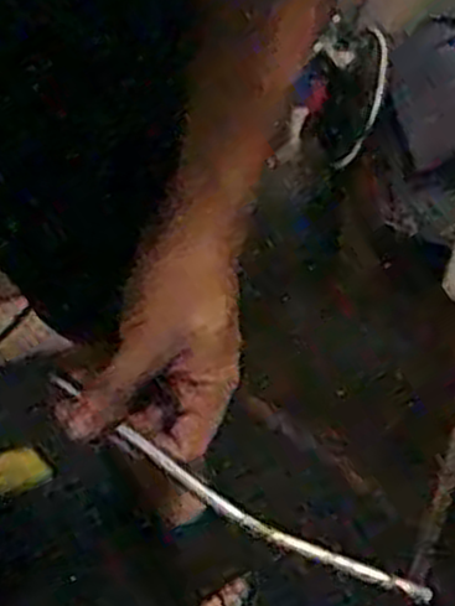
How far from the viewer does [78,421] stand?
46.5cm

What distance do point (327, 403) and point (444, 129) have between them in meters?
0.36

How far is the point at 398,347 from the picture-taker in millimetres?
1212

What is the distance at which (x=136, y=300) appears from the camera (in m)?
0.48

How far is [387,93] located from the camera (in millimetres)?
1254

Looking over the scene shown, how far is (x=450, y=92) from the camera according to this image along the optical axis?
3.992 feet

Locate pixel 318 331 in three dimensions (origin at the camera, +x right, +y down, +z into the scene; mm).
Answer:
(114, 38, 1252)

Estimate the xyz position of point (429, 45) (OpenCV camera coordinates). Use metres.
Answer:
(0.245, -0.313, 1.233)

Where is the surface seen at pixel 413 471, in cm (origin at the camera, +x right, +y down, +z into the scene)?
(22.1, 20.2, 116.8)

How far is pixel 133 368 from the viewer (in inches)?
18.45

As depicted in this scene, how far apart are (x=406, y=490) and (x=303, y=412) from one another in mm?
165

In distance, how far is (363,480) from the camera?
118.8 centimetres

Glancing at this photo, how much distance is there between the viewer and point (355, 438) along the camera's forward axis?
47.64 inches

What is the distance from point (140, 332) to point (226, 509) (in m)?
0.10

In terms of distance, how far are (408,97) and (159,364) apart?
0.86 metres

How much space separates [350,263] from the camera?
125.7cm

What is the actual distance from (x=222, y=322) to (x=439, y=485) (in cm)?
74.9
